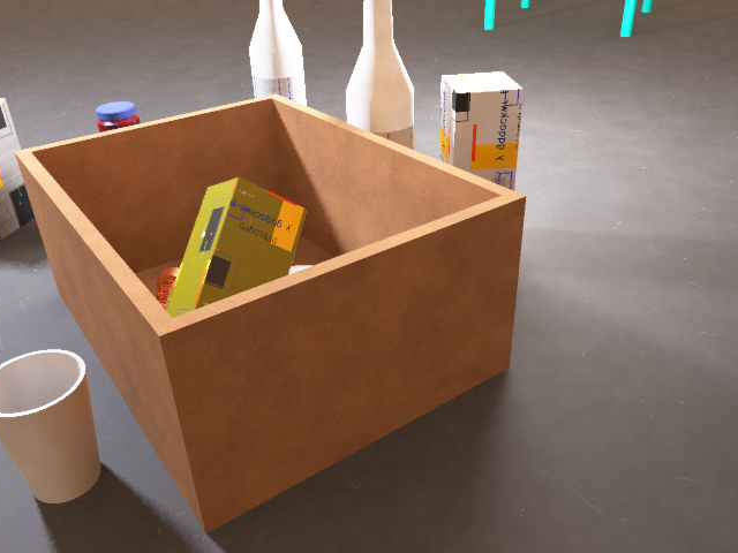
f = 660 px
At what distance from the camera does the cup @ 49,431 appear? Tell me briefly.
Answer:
17.6 in from the camera.
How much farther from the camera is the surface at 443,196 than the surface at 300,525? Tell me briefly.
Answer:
It's 4.7 in deeper.
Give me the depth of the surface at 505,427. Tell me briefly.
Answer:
Depth: 21.4 in.
